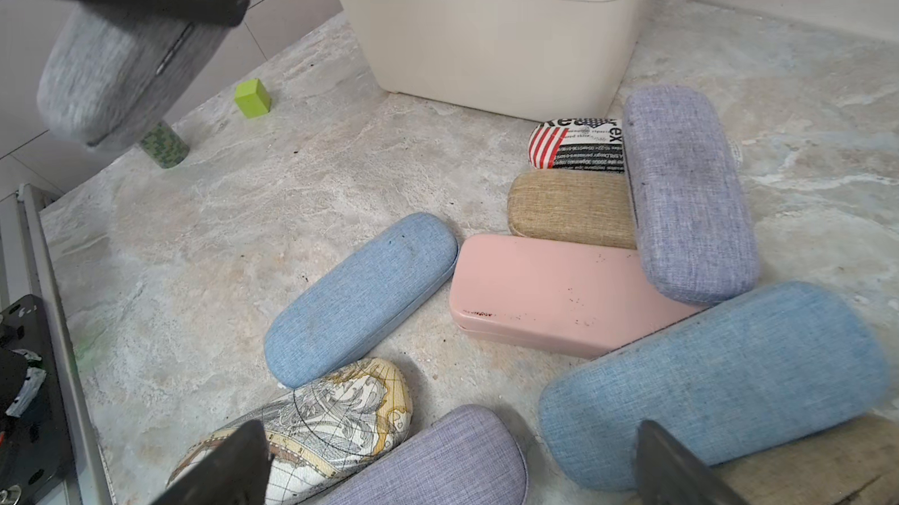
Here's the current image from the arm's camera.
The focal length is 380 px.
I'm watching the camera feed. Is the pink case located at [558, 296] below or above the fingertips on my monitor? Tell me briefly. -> The pink case located at [558, 296] appears above the fingertips in the frame.
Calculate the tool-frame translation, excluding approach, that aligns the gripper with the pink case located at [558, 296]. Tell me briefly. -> It's 7.5 cm right and 7.0 cm down.
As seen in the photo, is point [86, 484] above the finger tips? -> No.
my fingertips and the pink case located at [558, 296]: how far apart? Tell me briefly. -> Around 17.9 cm, I'd say.
